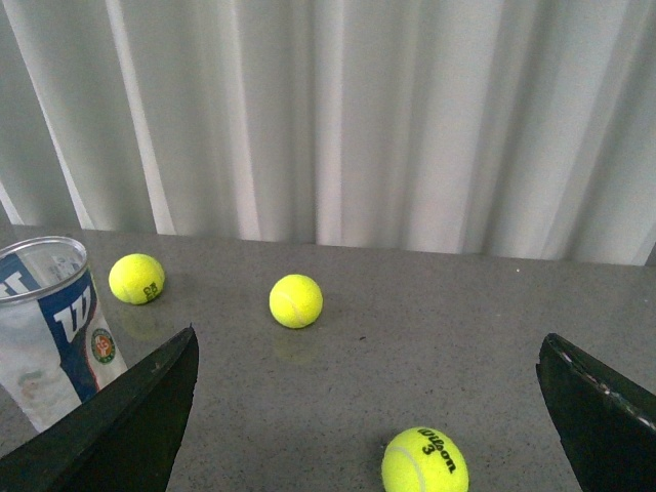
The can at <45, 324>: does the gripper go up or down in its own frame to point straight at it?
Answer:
down
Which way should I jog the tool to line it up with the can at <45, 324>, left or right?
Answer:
left
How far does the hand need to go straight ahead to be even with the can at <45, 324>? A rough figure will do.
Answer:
11cm
